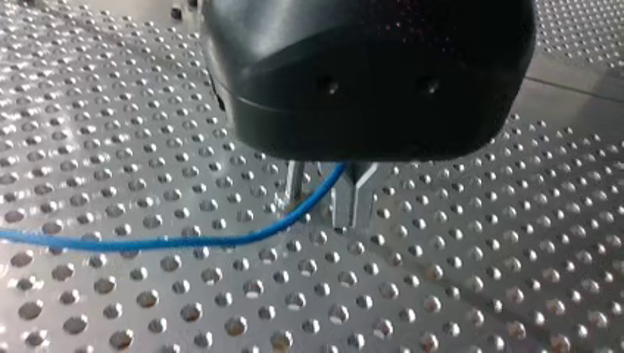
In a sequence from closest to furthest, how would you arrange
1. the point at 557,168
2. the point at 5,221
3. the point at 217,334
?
1. the point at 217,334
2. the point at 5,221
3. the point at 557,168

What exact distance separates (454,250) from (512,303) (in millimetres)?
37

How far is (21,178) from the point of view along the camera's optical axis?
230 millimetres

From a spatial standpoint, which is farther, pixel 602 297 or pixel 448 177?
pixel 448 177

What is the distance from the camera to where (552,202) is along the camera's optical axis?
271 millimetres

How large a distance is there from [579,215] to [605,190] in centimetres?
3.9

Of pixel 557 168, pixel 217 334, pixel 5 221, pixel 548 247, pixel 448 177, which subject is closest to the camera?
pixel 217 334

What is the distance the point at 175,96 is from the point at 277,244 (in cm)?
14.1

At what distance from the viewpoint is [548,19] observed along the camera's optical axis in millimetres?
492

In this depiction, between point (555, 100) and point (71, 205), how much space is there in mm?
355

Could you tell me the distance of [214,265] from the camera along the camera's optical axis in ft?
0.682

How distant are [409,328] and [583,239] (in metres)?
0.126

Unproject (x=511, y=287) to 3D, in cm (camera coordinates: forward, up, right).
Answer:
(22.1, -5.0, 9.6)

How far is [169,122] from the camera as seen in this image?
0.915ft

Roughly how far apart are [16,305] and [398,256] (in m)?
0.170

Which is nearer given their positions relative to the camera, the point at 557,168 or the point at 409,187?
the point at 409,187

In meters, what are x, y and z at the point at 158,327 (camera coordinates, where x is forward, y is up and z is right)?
(0.184, -0.058, -0.064)

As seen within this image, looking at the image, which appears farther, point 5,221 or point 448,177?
point 448,177

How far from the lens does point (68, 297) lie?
18.9cm

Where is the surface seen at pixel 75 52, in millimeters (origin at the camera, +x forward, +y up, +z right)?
(324, 97, -173)

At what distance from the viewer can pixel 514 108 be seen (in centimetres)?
34.7

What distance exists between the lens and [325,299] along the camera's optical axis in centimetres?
20.3

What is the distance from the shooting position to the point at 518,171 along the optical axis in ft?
0.950
